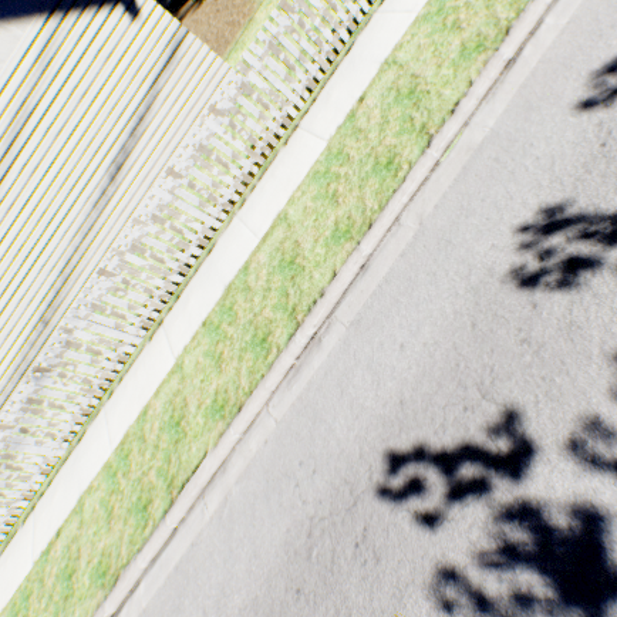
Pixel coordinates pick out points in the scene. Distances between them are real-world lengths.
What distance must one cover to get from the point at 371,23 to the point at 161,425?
6.90 m

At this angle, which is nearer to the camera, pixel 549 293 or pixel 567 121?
pixel 549 293

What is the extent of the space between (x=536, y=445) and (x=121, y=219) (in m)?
9.47

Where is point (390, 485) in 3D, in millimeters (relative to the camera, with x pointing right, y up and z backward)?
(721, -1498, -3956)

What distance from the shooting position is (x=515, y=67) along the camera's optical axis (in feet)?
14.9

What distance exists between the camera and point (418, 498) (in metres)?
3.72

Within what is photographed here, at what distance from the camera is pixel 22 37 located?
8.06m

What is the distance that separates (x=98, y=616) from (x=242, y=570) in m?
2.55

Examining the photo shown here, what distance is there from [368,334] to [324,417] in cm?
96

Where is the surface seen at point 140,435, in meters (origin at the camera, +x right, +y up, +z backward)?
(-2.40, -1.82, -7.18)

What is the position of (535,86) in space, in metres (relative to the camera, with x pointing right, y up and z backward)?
(2.34, 2.29, -4.27)

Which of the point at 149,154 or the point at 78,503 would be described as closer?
the point at 78,503

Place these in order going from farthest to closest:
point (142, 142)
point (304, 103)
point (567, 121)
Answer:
1. point (142, 142)
2. point (304, 103)
3. point (567, 121)

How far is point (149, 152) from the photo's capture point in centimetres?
977

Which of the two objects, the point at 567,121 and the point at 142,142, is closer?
the point at 567,121

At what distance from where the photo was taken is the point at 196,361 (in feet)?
22.4

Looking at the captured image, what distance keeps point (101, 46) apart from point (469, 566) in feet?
32.1

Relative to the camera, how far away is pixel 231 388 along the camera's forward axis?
5970 mm

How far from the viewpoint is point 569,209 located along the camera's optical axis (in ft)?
11.7

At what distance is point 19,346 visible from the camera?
35.2 feet

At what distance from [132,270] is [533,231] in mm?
6299

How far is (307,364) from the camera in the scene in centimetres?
527

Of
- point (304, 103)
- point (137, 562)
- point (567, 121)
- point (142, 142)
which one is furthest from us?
point (142, 142)
